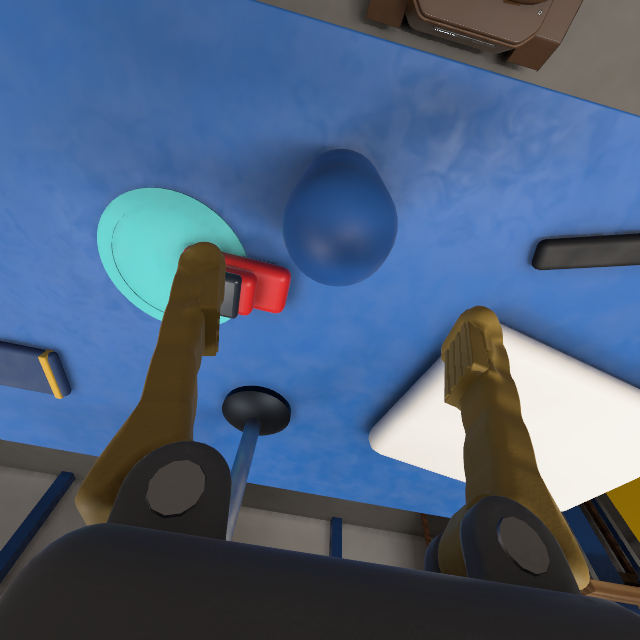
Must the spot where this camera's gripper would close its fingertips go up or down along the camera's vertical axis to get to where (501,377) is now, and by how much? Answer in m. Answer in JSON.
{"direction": "down", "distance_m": 0.027}

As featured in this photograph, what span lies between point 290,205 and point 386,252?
77 millimetres

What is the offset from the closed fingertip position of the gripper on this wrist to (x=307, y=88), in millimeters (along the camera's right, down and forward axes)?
(-21, -201, 139)

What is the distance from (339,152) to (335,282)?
13.0 cm

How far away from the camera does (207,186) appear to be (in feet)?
1.076

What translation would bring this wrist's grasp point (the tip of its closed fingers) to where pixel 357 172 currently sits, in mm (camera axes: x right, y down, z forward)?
(16, -93, 73)

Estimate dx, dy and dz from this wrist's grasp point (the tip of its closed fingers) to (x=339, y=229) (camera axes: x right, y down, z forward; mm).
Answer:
(3, -50, 62)

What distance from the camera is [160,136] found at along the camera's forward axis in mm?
303

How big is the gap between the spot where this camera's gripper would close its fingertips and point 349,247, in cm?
8.0

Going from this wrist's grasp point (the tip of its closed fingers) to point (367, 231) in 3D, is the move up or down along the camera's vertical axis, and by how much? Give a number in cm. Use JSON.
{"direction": "up", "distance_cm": 5.1}

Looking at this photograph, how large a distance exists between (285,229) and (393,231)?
0.078m

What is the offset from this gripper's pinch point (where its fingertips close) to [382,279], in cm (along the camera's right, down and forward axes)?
(6.8, -4.2, 24.4)

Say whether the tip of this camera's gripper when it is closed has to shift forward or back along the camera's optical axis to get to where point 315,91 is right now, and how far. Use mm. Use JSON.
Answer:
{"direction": "forward", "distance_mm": 140}

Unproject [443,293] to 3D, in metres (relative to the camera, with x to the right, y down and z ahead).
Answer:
(0.156, -0.034, 0.385)

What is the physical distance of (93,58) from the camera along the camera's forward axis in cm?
27.1

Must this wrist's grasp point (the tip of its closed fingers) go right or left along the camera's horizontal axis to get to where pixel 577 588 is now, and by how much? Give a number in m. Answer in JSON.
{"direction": "right", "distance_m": 0.036}

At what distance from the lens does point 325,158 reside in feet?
0.850

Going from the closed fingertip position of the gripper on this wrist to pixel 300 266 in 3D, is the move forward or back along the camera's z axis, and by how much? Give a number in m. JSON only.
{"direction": "forward", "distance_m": 0.095}

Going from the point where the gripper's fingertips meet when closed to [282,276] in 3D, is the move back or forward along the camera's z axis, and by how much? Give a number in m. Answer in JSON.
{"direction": "forward", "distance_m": 0.222}

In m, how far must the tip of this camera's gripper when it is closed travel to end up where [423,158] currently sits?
0.242
